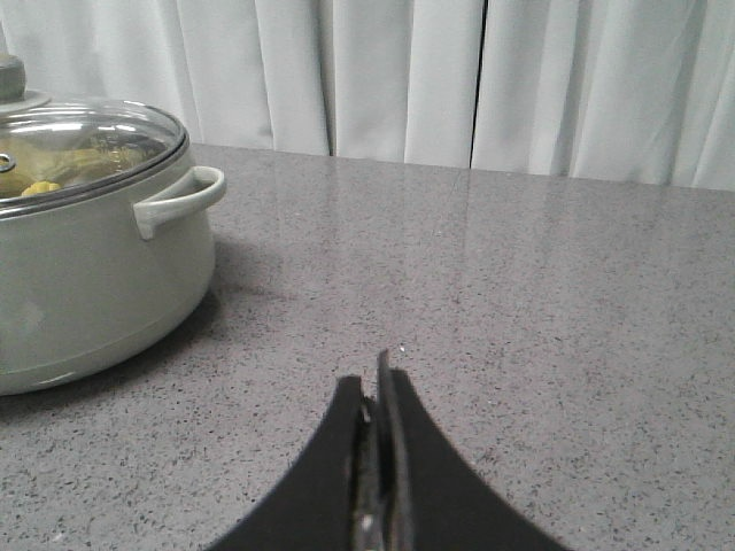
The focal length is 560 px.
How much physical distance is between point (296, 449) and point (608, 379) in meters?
0.22

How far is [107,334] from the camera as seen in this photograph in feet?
1.19

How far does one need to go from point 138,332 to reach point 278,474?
13.8 centimetres

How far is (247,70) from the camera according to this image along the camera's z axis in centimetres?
78.6

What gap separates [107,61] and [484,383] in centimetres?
75.3

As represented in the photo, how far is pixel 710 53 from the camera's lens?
0.63 meters

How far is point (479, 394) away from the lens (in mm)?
378

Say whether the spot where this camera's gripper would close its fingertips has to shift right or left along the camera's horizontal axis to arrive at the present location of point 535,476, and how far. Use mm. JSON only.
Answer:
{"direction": "right", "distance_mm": 93}

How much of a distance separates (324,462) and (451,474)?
0.059 ft

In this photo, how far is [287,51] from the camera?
0.75m

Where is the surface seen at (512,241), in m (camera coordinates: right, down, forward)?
(0.151, -0.021, 0.573)

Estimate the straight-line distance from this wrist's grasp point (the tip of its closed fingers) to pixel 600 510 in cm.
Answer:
24.1

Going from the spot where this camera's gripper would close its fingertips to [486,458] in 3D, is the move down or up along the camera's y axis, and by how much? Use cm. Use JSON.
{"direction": "down", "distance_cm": 8.2}

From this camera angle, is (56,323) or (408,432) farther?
(56,323)

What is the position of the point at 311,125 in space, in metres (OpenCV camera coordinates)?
(-0.074, -0.193, 0.799)

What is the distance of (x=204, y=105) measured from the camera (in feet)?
2.72

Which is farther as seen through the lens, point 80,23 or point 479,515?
point 80,23

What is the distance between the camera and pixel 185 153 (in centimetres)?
40.5

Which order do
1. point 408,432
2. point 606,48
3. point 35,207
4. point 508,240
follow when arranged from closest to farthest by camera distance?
point 408,432 → point 35,207 → point 508,240 → point 606,48

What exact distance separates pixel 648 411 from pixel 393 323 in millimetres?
186

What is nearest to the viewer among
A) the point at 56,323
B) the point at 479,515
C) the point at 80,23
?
the point at 479,515

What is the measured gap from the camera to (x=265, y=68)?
771mm

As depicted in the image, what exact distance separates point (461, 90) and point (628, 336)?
0.41m

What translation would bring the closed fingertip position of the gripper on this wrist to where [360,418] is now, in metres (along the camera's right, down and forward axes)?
(-0.004, -0.006, -0.023)

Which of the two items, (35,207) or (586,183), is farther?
(586,183)

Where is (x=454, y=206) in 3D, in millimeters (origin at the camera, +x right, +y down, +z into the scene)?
(104, -65, 652)

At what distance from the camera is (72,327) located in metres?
0.35
